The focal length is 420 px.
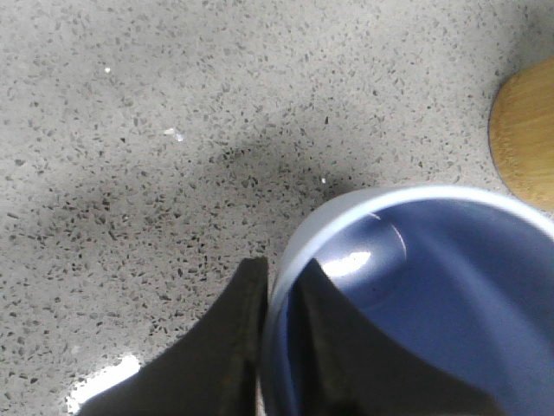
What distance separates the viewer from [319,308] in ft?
0.291

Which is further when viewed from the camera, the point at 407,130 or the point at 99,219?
the point at 407,130

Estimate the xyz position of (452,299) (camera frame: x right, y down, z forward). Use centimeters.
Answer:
(6.3, 4.0, 15.3)

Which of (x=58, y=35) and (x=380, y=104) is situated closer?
(x=58, y=35)

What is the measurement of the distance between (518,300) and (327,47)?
0.137m

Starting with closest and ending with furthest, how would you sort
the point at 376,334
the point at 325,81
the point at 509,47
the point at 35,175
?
the point at 376,334, the point at 35,175, the point at 325,81, the point at 509,47

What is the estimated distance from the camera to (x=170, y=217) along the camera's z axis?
186 mm

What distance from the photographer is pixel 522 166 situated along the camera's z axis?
207 mm

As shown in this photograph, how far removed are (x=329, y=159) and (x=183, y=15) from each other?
93 mm

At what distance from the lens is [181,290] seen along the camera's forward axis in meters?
0.185

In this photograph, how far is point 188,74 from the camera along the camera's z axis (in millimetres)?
191

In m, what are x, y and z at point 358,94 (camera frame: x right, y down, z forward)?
(0.040, -0.046, 0.208)

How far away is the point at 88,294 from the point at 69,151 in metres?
0.060

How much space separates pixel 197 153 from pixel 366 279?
93 mm

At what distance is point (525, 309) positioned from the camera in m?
0.124

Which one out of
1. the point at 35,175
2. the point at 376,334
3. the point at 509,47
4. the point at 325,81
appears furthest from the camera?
the point at 509,47

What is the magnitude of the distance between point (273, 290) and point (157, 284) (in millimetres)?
92

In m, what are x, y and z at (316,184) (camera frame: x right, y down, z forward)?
(0.018, -0.002, 0.201)

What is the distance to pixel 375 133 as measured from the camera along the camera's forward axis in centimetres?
20.9

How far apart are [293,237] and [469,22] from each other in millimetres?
157

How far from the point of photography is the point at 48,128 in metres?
0.177

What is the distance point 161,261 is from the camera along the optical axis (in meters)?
0.184

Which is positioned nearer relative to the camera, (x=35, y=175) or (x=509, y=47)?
(x=35, y=175)
